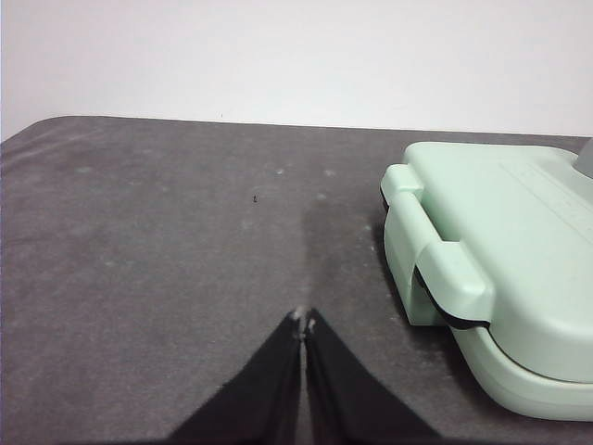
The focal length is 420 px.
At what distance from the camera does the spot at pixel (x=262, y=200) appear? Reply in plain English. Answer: Its depth is about 46.0 cm.
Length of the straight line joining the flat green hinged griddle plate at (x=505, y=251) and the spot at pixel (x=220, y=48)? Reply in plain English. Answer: The distance is about 55.6 cm.
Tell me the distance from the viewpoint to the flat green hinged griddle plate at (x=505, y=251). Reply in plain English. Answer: Depth: 23.7 cm.
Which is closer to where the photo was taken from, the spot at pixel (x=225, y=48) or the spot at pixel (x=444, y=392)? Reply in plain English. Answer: The closer one is the spot at pixel (x=444, y=392).
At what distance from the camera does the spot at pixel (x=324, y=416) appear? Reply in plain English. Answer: Close to 8.8 cm.
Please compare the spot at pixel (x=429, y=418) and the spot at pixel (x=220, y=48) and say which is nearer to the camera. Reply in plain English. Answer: The spot at pixel (x=429, y=418), by the look of it.
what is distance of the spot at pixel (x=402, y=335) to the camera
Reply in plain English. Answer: It's roughly 29.5 cm from the lens.
